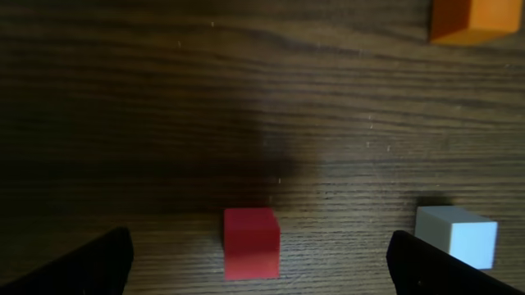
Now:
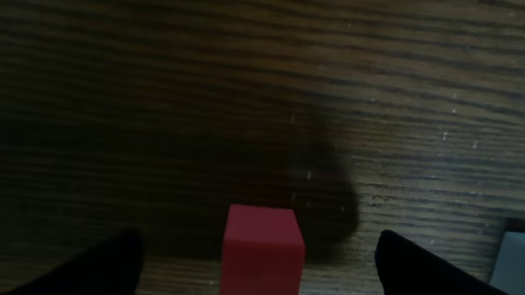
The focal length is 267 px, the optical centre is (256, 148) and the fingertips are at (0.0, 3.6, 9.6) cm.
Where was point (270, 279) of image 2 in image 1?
[259, 254]
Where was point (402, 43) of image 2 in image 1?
[331, 86]
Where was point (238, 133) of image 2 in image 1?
[226, 156]
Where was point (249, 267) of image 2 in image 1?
[244, 247]
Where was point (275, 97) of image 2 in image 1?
[250, 129]
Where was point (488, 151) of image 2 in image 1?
[398, 152]
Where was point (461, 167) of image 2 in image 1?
[382, 165]
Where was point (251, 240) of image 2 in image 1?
[243, 228]
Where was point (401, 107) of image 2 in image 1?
[336, 128]
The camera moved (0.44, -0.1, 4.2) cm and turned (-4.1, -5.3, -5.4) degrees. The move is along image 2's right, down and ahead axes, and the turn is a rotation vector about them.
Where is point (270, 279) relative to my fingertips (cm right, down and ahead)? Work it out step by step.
Same point in image 1: (259, 254)
Lens distortion: small
With the camera's turn undone = (259, 254) rotated by (4.1, 5.3, 5.4) degrees = (274, 234)
Shift in y = 234 - 279 = -45 px
Pixels from centre = 234 - 148 = 86 px
Depth = (focal length * move down - pixels from centre * move ahead) / shift = (267 * (-0.1) - 86 * 4.2) / (-45) = (-26.7 - 361.2) / (-45) = -387.9 / (-45) = 8.6 cm
Right of the camera = (x - centre x) * depth / focal length = (270 - 256) * 8.6 / 267 = 0.5 cm
Down from the camera = (y - centre y) * depth / focal length = (279 - 148) * 8.6 / 267 = 4.2 cm
Offset = (right, down, depth) - fingertips = (0.5, 4.2, 8.6) - (0.0, 3.6, 9.6) = (0.5, 0.6, -1.0) cm
Would the fingertips close on that exact spot? yes
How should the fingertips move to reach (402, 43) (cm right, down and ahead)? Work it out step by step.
Same point in image 1: (331, 86)
Lens distortion: small
With the camera's turn undone = (331, 86) rotated by (4.1, 5.3, 5.4) degrees = (367, 72)
Shift in x = 367 - 402 = -35 px
Pixels from centre = 367 - 256 = 111 px
Depth = (focal length * move right - pixels from centre * move ahead) / shift = (267 * 0.44 - 111 * 4.2) / (-35) = (117.48 - 466.2) / (-35) = -348.72 / (-35) = 10.0 cm
Right of the camera = (x - centre x) * depth / focal length = (402 - 256) * 10.0 / 267 = 5.5 cm
Down from the camera = (y - centre y) * depth / focal length = (43 - 148) * 10.0 / 267 = -3.9 cm
Offset = (right, down, depth) - fingertips = (5.5, -3.9, 10.0) - (0.0, 3.6, 9.6) = (5.5, -7.5, 0.4) cm
Would the fingertips close on that exact spot? no
